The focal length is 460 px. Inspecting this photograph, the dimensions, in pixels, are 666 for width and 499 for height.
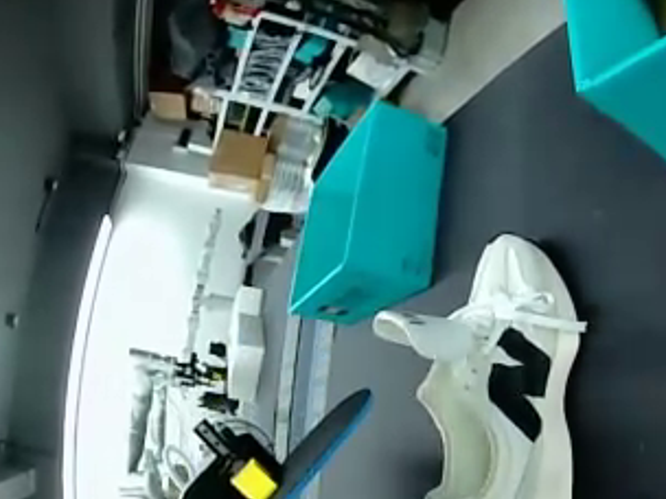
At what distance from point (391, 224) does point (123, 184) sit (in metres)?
5.125

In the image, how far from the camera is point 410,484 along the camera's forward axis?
1.925 feet

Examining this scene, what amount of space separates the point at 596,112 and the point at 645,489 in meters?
0.382

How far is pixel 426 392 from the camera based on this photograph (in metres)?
0.388

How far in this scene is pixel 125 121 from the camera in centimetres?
498.0

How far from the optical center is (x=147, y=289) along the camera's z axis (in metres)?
4.720

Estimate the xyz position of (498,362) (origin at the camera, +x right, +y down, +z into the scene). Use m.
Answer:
(0.137, 0.093, 0.356)

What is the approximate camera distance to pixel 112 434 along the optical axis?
4165 mm

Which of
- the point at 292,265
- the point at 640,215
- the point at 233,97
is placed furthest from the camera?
the point at 233,97

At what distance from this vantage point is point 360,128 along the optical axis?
81.6 centimetres

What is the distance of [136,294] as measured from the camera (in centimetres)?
468.7

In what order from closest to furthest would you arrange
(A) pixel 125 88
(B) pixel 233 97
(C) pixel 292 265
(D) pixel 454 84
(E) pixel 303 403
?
(E) pixel 303 403
(C) pixel 292 265
(D) pixel 454 84
(B) pixel 233 97
(A) pixel 125 88

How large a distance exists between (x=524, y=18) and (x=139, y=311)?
4322mm

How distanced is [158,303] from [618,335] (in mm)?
4871

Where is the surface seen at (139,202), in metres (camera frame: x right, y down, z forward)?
(-2.270, -0.629, 5.014)

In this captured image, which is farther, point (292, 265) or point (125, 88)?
point (125, 88)

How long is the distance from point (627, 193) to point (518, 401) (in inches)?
8.51

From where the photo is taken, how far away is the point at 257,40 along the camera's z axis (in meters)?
3.471

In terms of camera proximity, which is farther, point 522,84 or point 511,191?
point 522,84

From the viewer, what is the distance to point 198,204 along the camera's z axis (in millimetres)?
5122

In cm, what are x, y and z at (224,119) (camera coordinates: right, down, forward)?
(-120.6, -139.4, 470.7)

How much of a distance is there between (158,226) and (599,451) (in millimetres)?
5176

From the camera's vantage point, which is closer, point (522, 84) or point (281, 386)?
point (522, 84)
